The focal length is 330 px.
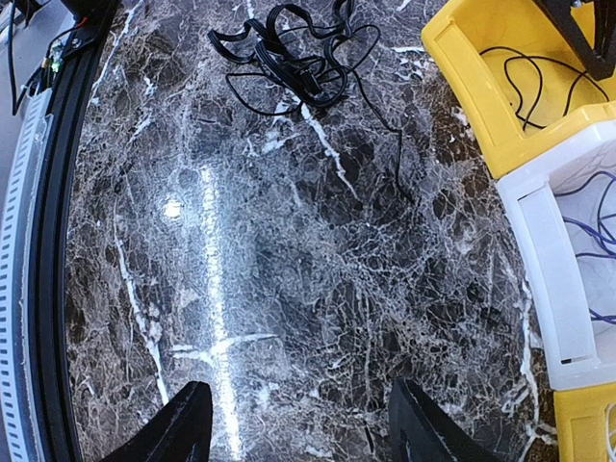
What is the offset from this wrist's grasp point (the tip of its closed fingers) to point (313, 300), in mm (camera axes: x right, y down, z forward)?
(8, -12, 95)

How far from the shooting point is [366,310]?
182 mm

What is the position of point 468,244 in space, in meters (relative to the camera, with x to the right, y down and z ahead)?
(0.101, 0.008, 0.180)

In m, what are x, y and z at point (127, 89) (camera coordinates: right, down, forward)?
(-0.167, -0.138, 0.271)

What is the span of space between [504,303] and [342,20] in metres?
0.25

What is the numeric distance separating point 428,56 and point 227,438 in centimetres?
30.6

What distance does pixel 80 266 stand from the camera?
0.23m

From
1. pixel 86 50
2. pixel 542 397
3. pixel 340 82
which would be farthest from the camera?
pixel 86 50

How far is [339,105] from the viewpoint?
0.724 ft

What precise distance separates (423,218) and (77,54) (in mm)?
441

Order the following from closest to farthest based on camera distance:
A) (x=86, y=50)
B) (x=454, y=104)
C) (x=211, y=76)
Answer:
(x=454, y=104), (x=211, y=76), (x=86, y=50)

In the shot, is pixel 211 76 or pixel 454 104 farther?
pixel 211 76

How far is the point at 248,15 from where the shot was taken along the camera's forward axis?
26.8 cm

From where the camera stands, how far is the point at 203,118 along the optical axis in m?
0.24

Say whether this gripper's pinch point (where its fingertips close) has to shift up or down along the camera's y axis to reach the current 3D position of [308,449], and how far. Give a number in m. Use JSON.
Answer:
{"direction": "down", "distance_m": 0.076}

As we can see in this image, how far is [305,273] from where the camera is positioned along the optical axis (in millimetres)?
194

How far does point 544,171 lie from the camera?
0.13m

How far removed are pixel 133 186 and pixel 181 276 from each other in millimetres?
89

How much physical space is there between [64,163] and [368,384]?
323 mm

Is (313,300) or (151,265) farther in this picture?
(151,265)

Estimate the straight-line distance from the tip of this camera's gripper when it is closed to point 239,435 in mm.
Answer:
115

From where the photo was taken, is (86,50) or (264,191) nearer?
(264,191)

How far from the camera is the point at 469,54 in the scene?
16.5 cm

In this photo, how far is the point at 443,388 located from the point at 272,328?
0.11 metres

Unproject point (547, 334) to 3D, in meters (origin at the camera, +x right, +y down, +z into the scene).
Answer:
(0.128, 0.053, 0.131)

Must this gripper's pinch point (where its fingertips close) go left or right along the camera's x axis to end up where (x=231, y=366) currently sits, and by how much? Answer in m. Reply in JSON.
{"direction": "left", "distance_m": 0.041}

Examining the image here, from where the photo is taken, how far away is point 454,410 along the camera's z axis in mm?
156
